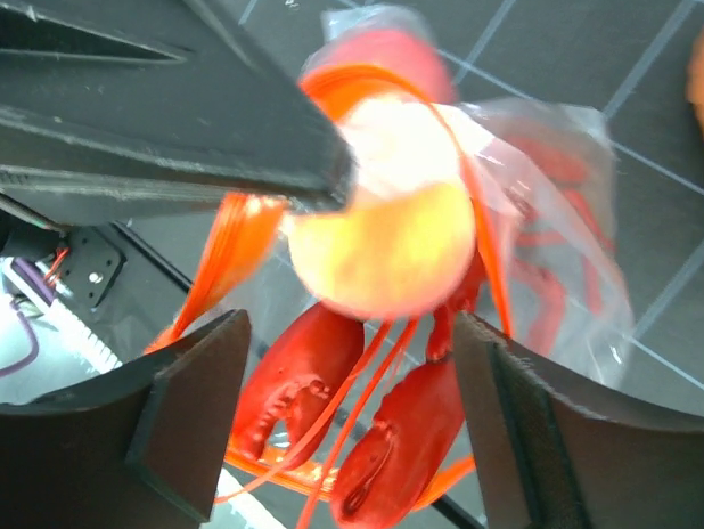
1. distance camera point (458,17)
about 35.2 centimetres
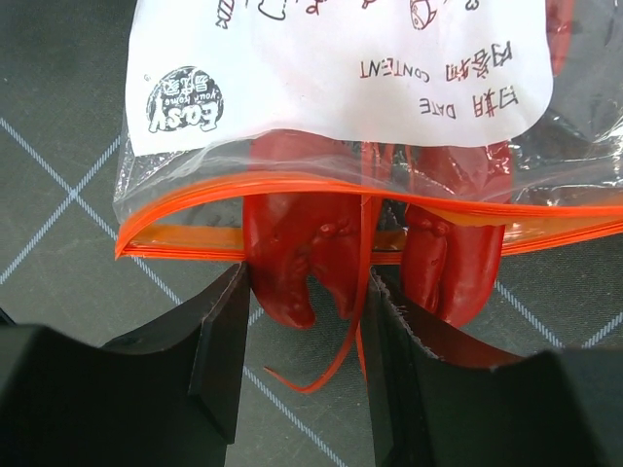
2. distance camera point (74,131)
about 18.3 centimetres
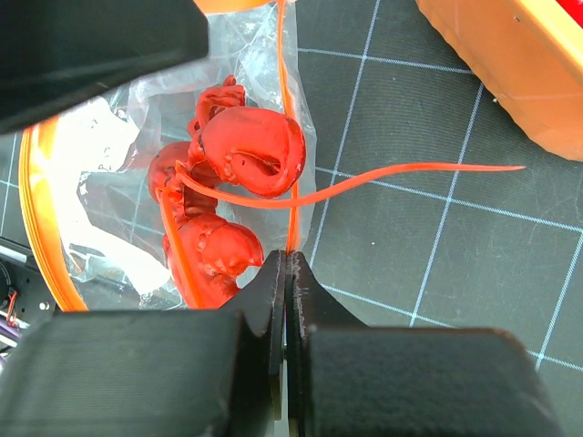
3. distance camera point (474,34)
about 22.6 centimetres
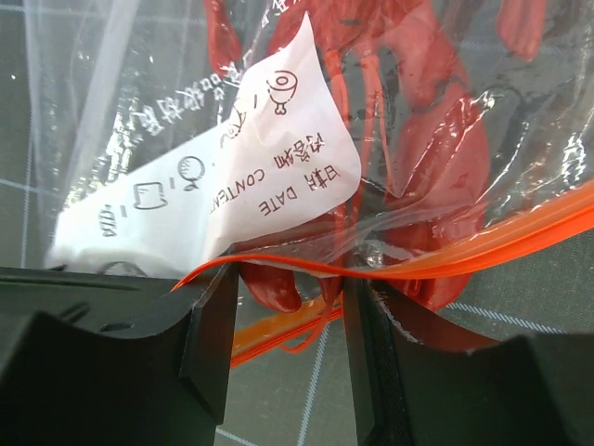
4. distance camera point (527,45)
about 13.7 centimetres
